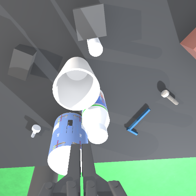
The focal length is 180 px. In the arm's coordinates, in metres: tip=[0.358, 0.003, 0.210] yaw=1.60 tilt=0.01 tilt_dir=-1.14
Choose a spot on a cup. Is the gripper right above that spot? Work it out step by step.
Cup: at (76, 85)
Spot straight below the gripper: (79, 69)
Gap right in the picture ≈ -0.007 m
Gap up in the picture ≈ -0.026 m
Picture right, in the arm's axes = (cos(yaw), sin(yaw)) = (cos(1.60), sin(1.60)) = (-0.029, 1.000)
Picture up, in the arm's axes = (-sin(yaw), cos(yaw)) = (-1.000, -0.029)
Move = gap right × picture right + gap up × picture up = -0.007 × (-0.029, 1.000) + (-0.026) × (-1.000, -0.029) = (0.026, -0.006) m
New position = tip + move = (0.358, 0.003) + (0.026, -0.006) = (0.384, -0.003) m
Length of the move = √(0.026² + (-0.006)²) = 0.027 m
Lined up (within 0.02 m)? 0.027 ≥ 0.02, so no
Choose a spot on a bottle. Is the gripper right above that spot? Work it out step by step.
Bottle: at (96, 120)
Spot straight below the gripper: (79, 69)
Gap right in the picture ≈ 0.025 m
Gap up in the picture ≈ -0.048 m
Picture right, in the arm's axes = (cos(yaw), sin(yaw)) = (cos(1.60), sin(1.60)) = (-0.029, 1.000)
Picture up, in the arm's axes = (-sin(yaw), cos(yaw)) = (-1.000, -0.029)
Move = gap right × picture right + gap up × picture up = 0.025 × (-0.029, 1.000) + (-0.048) × (-1.000, -0.029) = (0.047, 0.026) m
New position = tip + move = (0.358, 0.003) + (0.047, 0.026) = (0.405, 0.029) m
Length of the move = √(0.047² + 0.026²) = 0.054 m
Lined up (within 0.02 m)? 0.054 ≥ 0.02, so no
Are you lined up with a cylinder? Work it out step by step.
Cylinder: at (94, 47)
Spot straight below the gripper: (79, 69)
Gap right in the picture ≈ 0.023 m
Gap up in the picture ≈ 0.057 m
Picture right, in the arm's axes = (cos(yaw), sin(yaw)) = (cos(1.60), sin(1.60)) = (-0.029, 1.000)
Picture up, in the arm's axes = (-sin(yaw), cos(yaw)) = (-1.000, -0.029)
Move = gap right × picture right + gap up × picture up = 0.023 × (-0.029, 1.000) + 0.057 × (-1.000, -0.029) = (-0.058, 0.021) m
New position = tip + move = (0.358, 0.003) + (-0.058, 0.021) = (0.300, 0.024) m
Length of the move = √((-0.058)² + 0.021²) = 0.062 m
Lined up (within 0.02 m)? 0.062 ≥ 0.02, so no
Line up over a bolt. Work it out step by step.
Bolt: at (35, 130)
Spot straight below the gripper: (79, 69)
Gap right in the picture ≈ -0.101 m
Gap up in the picture ≈ -0.132 m
Picture right, in the arm's axes = (cos(yaw), sin(yaw)) = (cos(1.60), sin(1.60)) = (-0.029, 1.000)
Picture up, in the arm's axes = (-sin(yaw), cos(yaw)) = (-1.000, -0.029)
Move = gap right × picture right + gap up × picture up = -0.101 × (-0.029, 1.000) + (-0.132) × (-1.000, -0.029) = (0.135, -0.097) m
New position = tip + move = (0.358, 0.003) + (0.135, -0.097) = (0.493, -0.094) m
Length of the move = √(0.135² + (-0.097)²) = 0.166 m
Lined up before the move (within 0.02 m)? 0.166 ≥ 0.02, so no
